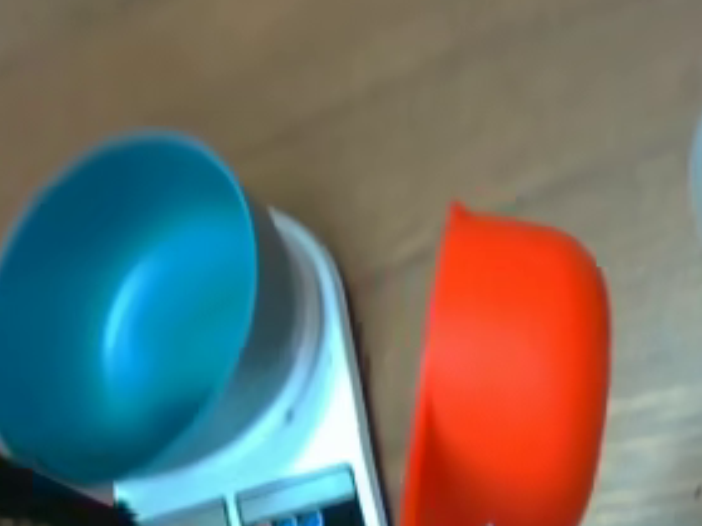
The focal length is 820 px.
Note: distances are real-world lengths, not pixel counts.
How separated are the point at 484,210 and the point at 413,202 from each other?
42mm

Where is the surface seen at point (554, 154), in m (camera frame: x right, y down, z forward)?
(0.104, -0.054, 0.409)

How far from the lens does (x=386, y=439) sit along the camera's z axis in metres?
0.406

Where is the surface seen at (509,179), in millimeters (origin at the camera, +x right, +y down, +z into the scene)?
(82, -42, 417)

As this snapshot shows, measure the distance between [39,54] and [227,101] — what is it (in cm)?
20.1

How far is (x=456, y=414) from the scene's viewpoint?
0.105m

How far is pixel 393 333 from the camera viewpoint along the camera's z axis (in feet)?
1.384

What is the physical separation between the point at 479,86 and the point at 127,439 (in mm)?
261

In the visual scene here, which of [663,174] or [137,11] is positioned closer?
[663,174]

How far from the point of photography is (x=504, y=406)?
0.105 m

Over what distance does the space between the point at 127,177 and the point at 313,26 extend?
0.167m

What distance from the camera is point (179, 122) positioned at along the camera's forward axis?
550 mm

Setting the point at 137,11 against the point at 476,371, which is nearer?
the point at 476,371

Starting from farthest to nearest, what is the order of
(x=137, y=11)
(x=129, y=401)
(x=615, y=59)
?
1. (x=137, y=11)
2. (x=129, y=401)
3. (x=615, y=59)

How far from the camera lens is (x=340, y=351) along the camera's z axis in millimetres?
407

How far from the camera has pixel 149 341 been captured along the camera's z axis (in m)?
0.448

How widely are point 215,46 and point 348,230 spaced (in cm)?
18.1

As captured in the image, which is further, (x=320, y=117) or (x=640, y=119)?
(x=320, y=117)

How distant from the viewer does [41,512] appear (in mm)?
227

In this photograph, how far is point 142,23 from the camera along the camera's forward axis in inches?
23.72

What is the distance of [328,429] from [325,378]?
0.082 feet

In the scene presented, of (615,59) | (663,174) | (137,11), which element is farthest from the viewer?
(137,11)

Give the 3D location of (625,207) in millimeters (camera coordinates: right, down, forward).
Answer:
(131, -26, 381)
